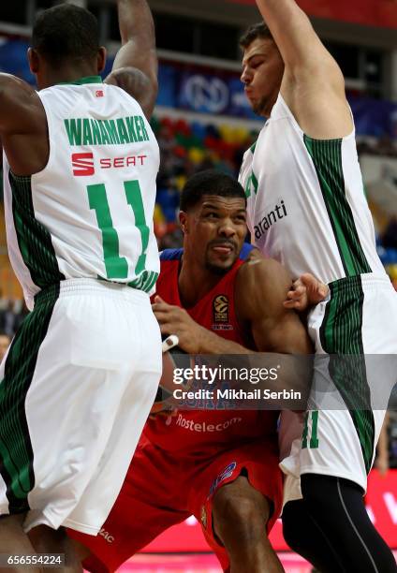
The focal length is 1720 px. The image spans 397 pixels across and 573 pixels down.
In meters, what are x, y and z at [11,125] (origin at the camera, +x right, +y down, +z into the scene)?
(-0.61, -0.53, 5.64)

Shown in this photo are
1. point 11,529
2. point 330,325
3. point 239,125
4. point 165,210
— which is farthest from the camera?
point 239,125

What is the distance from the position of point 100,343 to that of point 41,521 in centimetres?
60

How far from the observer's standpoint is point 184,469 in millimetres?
7320

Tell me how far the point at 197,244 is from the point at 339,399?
46.3 inches

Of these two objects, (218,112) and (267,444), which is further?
(218,112)

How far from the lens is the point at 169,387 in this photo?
6.57 metres

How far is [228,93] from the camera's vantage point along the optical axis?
107 ft

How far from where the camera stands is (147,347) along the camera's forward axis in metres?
5.77

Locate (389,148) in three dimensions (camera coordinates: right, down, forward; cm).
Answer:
(373, -270, 3372)

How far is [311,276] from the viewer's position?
6.54 metres

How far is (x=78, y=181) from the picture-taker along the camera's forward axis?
19.1 feet

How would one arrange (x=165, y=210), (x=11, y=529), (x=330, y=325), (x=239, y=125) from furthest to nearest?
(x=239, y=125) → (x=165, y=210) → (x=330, y=325) → (x=11, y=529)

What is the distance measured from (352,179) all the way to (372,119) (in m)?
27.3

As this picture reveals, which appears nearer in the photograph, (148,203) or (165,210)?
(148,203)

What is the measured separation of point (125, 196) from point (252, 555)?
142 cm

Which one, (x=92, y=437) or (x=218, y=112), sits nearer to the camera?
(x=92, y=437)

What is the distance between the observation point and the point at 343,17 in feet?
98.6

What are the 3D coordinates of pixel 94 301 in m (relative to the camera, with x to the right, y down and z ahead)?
(-0.34, 0.05, 5.68)

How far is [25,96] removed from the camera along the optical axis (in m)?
5.69

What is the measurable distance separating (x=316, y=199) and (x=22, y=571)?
2.19m

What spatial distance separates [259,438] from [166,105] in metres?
24.6

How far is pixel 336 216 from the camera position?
6727 millimetres
